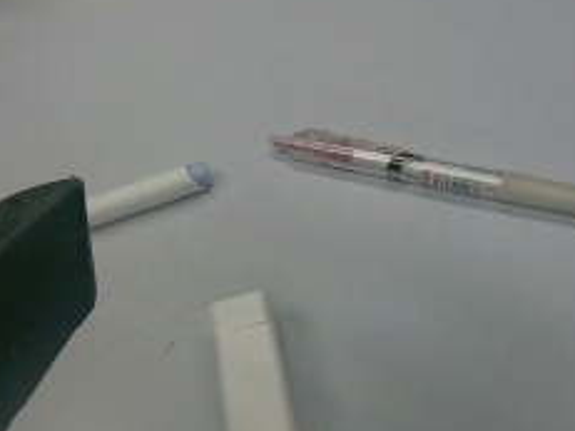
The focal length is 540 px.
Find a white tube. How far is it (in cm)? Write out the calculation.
Location: (257, 409)
Endpoints: (223, 387), (281, 375)
Span in the image = sqrt((281 - 223)^2 + (387 - 375)^2) = 59 px
Real span: about 1.7 cm
Distance from the camera = focal length * real span / span in the image = 540 * 1.7 / 59 = 15.6 cm
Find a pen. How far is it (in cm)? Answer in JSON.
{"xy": [319, 148], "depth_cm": 22.5}
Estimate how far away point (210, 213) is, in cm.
22.2
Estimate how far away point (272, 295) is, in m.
0.195
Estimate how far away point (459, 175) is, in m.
0.205
